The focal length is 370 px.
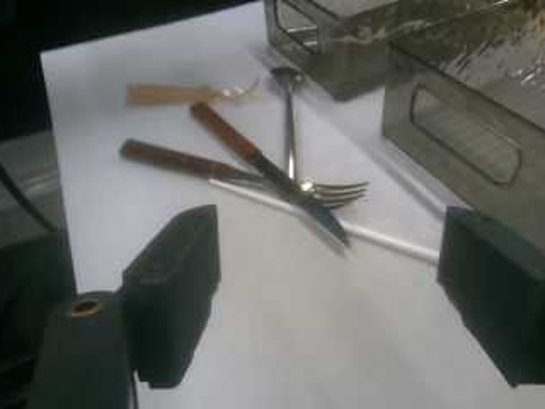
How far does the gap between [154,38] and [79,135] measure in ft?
0.63

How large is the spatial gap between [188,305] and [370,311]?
14.6 centimetres

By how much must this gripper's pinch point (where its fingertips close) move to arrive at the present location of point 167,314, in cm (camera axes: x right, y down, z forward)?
(-3.5, 1.3, -4.3)

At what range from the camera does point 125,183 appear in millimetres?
292

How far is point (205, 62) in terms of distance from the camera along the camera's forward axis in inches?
16.21

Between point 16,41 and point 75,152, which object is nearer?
point 75,152

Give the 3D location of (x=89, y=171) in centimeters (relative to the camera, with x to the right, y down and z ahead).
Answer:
(-14.6, -2.7, 30.7)

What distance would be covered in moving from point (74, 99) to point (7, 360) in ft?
0.81

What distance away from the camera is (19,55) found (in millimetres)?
1150

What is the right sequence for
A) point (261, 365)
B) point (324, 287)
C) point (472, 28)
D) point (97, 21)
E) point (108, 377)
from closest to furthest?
point (108, 377), point (261, 365), point (324, 287), point (472, 28), point (97, 21)

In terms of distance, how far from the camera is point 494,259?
0.07 metres

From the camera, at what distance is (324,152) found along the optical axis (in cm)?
29.3

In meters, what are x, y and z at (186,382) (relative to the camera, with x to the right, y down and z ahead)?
(-0.042, 0.089, 0.186)

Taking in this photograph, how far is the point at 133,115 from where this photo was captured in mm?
354

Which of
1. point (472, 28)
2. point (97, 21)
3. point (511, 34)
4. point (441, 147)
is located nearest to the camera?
point (441, 147)

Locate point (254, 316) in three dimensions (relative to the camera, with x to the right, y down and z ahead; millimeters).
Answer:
(-9, 62, 206)

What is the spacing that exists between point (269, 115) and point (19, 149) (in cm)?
143.3

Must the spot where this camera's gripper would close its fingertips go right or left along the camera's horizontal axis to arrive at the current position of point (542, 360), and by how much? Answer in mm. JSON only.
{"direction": "right", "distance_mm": 35}

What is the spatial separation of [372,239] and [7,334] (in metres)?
0.26

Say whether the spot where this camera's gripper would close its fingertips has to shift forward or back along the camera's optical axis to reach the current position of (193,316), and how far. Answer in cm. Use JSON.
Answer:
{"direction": "back", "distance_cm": 3.1}

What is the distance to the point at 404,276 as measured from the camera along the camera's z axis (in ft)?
0.69

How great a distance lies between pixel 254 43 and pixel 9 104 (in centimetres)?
118.6

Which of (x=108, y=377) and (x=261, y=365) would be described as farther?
(x=261, y=365)

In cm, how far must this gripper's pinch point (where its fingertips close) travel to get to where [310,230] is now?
13.1

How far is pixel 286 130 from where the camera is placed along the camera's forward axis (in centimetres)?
30.7

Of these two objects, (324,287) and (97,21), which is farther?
(97,21)

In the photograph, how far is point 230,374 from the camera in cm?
18.6
